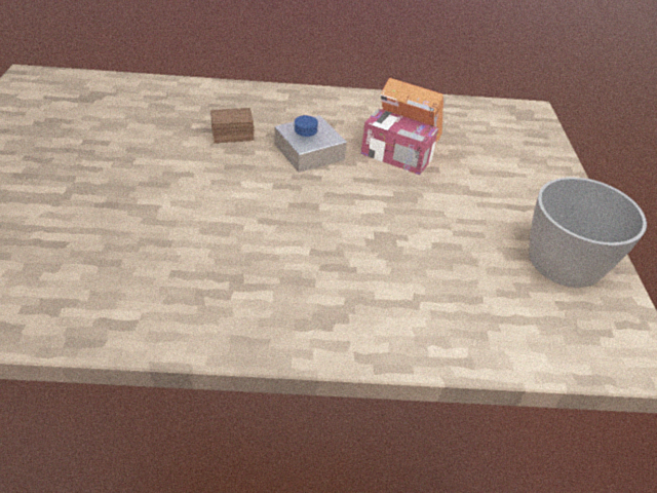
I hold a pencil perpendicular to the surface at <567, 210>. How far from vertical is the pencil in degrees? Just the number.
79
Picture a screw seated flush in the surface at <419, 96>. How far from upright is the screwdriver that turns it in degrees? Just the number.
28
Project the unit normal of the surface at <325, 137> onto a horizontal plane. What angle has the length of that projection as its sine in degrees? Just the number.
0
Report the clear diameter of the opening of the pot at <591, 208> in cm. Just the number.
11
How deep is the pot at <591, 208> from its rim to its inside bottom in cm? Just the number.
8
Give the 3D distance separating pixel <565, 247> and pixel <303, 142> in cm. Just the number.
36
